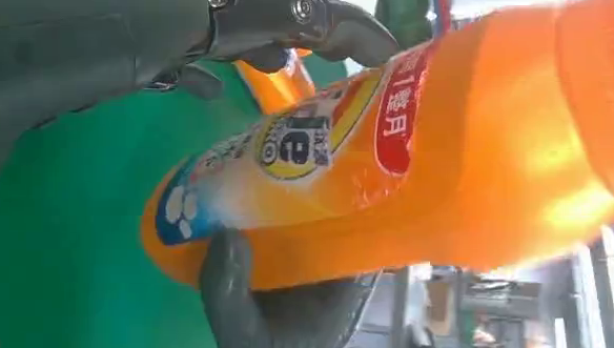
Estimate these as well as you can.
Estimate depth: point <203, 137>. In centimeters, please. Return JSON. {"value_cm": 51.1}
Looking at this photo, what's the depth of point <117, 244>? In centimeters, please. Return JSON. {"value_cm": 37.6}
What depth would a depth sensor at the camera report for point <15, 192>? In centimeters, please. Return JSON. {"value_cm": 29.5}
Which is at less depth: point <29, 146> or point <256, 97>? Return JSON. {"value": "point <29, 146>"}
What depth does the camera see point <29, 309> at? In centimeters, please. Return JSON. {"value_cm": 29.8}
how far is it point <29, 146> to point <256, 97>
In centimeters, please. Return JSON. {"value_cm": 33.3}
